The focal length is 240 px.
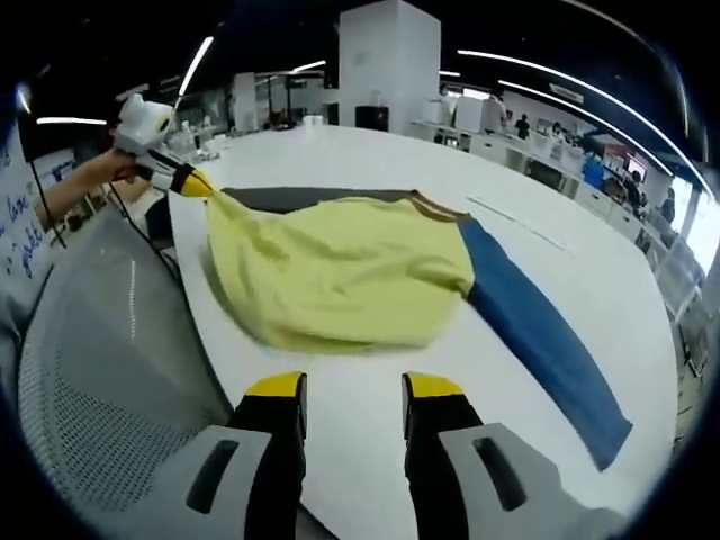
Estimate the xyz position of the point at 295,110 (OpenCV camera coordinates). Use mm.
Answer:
(-1466, -3901, 4715)

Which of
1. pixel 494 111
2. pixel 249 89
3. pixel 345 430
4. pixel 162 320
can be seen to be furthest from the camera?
pixel 249 89

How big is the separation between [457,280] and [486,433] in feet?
0.766

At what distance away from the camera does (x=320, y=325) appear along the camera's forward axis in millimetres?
213

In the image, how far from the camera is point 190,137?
792 millimetres

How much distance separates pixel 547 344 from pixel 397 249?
230 mm

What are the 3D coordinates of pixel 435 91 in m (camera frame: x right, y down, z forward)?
(1.125, -2.520, 2.504)

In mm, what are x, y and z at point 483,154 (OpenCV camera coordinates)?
(1263, -1156, 1915)

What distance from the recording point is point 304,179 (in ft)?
1.806

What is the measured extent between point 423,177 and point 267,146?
755 millimetres

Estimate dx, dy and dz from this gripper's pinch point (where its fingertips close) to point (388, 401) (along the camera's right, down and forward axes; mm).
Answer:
(16, 52, 48)

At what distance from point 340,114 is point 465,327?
3.568 metres

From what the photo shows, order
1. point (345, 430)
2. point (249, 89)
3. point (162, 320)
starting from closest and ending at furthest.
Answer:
1. point (345, 430)
2. point (162, 320)
3. point (249, 89)

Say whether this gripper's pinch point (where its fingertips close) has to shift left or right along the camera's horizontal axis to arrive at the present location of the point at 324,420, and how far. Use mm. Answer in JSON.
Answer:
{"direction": "left", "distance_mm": 36}

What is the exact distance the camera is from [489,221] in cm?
41.8

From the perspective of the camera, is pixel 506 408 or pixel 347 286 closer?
pixel 506 408

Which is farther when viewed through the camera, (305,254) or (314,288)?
(305,254)

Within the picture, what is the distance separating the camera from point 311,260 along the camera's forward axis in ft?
0.990

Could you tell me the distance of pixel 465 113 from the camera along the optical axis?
6.022ft

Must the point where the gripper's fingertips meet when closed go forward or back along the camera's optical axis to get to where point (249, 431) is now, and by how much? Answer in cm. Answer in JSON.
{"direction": "back", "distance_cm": 7.0}

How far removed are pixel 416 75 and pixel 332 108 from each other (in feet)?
4.735

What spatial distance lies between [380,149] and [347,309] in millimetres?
796

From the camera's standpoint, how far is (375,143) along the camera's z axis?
92.5cm

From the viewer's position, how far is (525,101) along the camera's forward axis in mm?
3431

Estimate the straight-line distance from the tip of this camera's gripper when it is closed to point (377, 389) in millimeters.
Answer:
72

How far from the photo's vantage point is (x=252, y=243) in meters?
0.290

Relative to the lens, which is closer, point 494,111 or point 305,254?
point 305,254
